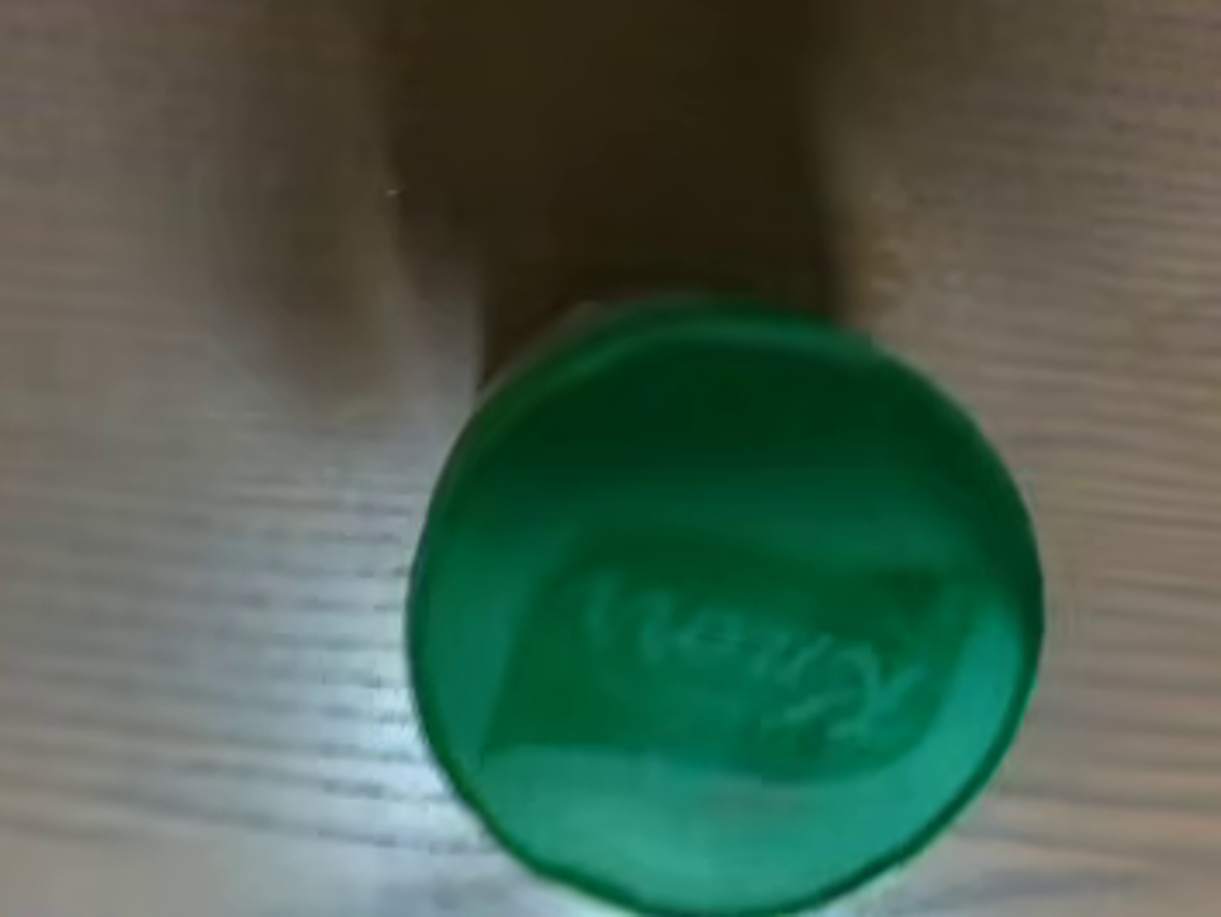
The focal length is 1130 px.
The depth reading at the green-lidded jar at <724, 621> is 114 mm.
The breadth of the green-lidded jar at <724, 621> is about 64 mm.
